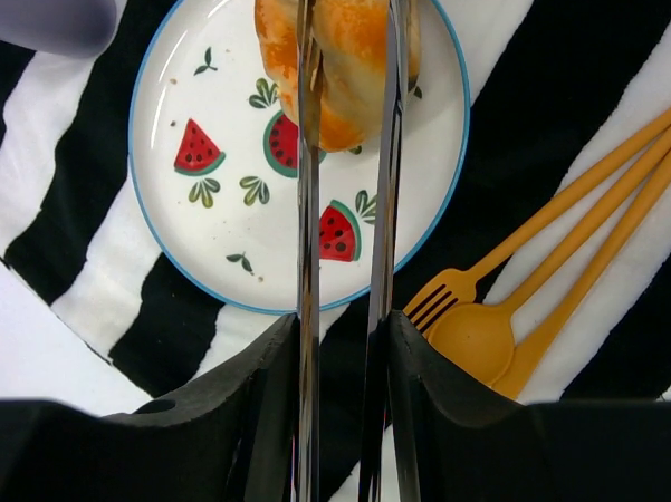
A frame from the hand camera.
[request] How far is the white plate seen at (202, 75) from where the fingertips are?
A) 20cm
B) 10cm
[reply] A
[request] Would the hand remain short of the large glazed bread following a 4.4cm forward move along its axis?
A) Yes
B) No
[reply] A
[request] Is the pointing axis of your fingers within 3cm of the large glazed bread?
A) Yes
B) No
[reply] B
